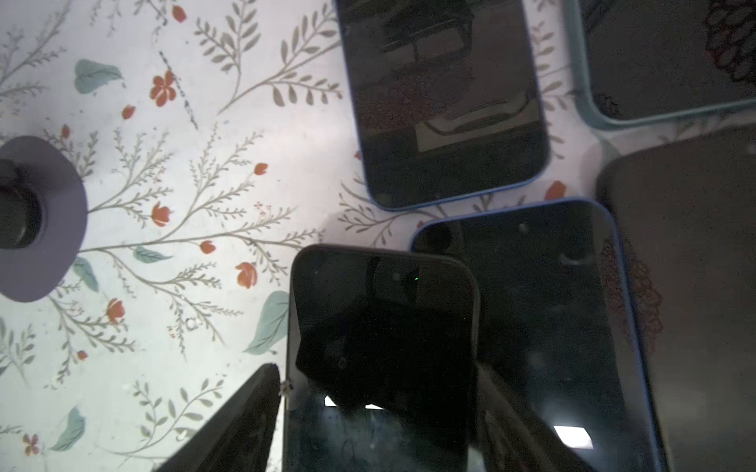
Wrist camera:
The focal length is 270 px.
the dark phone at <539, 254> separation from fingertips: 2.9 inches
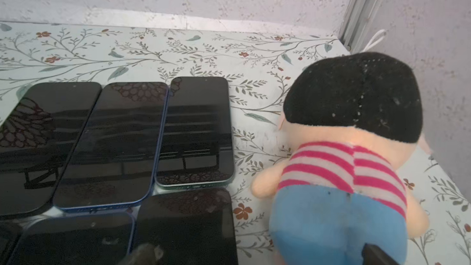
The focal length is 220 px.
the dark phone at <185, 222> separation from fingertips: 3.6 inches
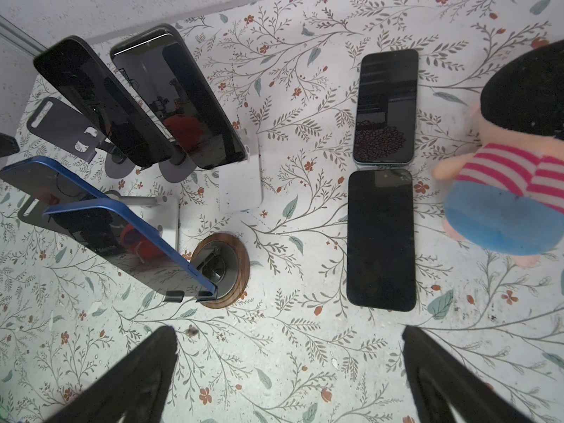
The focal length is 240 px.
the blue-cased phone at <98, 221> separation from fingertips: 6.3 inches
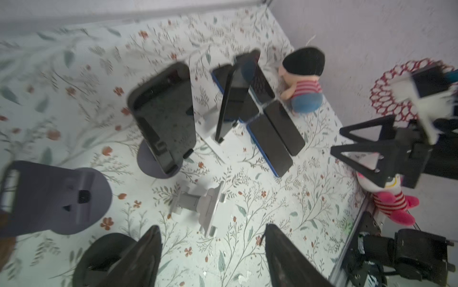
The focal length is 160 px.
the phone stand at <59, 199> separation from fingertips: 7.3 inches
